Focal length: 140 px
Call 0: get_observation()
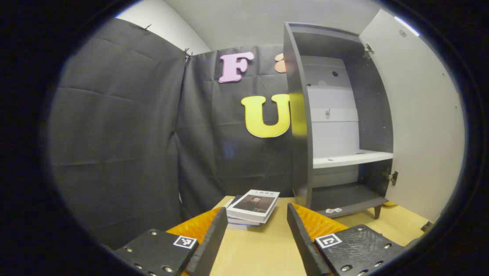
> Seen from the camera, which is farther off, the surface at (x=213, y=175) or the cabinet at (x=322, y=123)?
surface at (x=213, y=175)
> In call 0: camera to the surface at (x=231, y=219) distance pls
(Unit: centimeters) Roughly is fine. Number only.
22
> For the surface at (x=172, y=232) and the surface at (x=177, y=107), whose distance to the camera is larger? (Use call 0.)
surface at (x=177, y=107)
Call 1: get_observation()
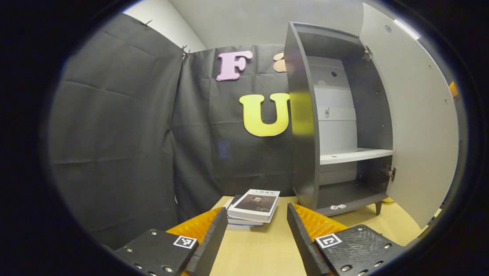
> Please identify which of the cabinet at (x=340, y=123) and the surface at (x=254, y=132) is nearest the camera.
cabinet at (x=340, y=123)
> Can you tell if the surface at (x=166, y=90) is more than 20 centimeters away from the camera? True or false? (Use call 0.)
true
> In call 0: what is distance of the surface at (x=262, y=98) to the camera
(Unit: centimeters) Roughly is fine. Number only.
39
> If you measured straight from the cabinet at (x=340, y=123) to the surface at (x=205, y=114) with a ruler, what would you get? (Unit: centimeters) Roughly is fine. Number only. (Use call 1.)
36
